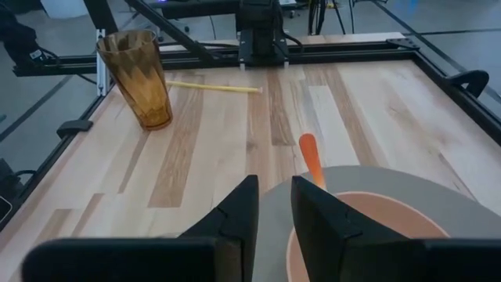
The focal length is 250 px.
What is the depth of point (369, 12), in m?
3.463
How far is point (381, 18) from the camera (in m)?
3.261
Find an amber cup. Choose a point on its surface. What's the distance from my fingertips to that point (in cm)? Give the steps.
Where the fingertips would meet: pixel (276, 186), depth: about 10.9 cm
Amber cup: pixel (138, 78), depth: about 39.6 cm
Ahead = object depth - fingertip depth = 39.6 - 10.9 = 28.7 cm
Right of the fingertips: about -18.8 cm
Down from the fingertips: about -12.0 cm
Straight-line distance = sqrt(ahead^2 + right^2 + down^2) = sqrt(28.7^2 + (-18.8)^2 + (-12.0)^2) = 36.3 cm
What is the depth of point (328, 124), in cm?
45.6
